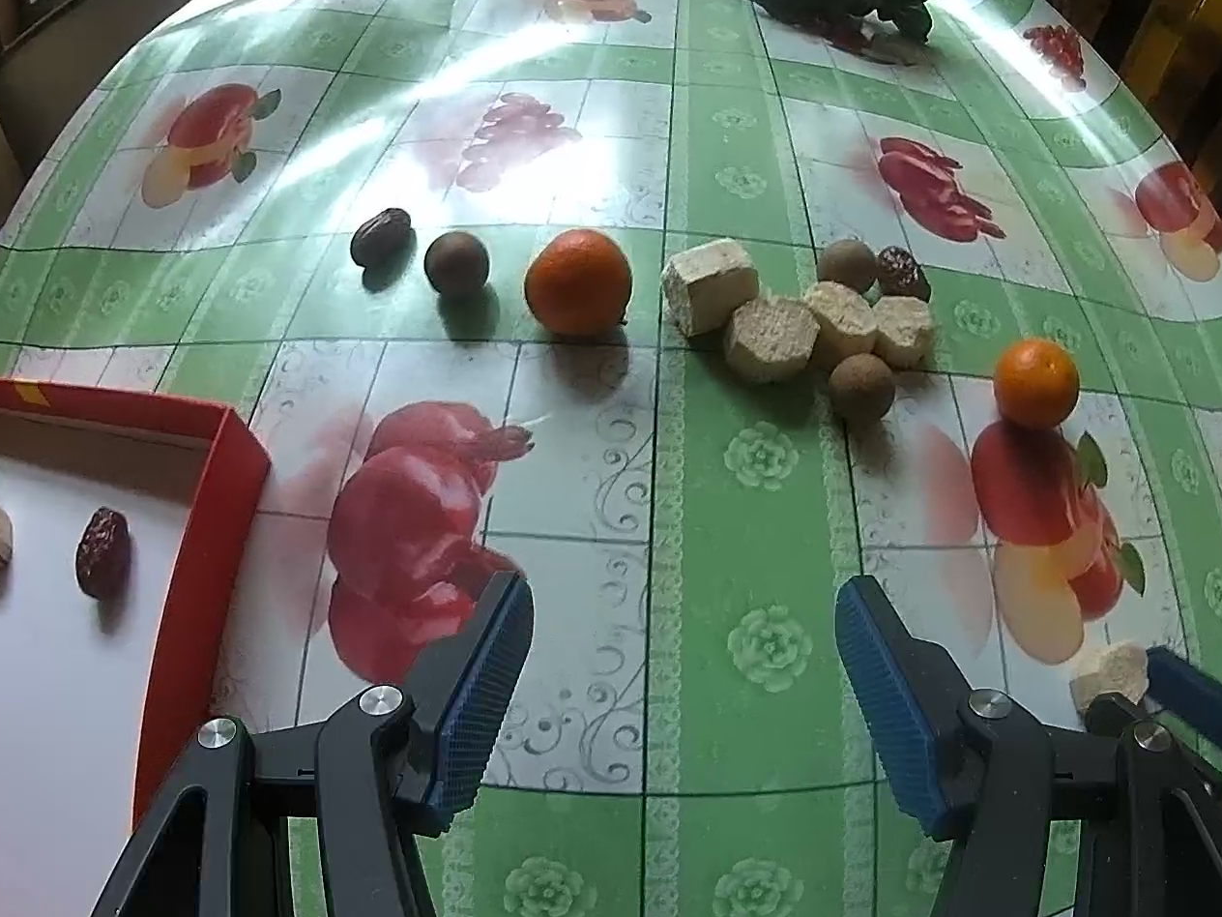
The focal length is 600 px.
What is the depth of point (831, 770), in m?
0.14
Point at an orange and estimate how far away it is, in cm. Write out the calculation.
Position in the image: (579, 277)
Edge pixels: (577, 229), (577, 336)
Apparent span = 336 - 229 = 107 px
Actual span ≈ 3.4 cm
Depth = focal length × actual span / apparent span = 600 × 3.4 / 107 = 19.1 cm
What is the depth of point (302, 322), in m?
0.19
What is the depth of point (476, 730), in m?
0.08
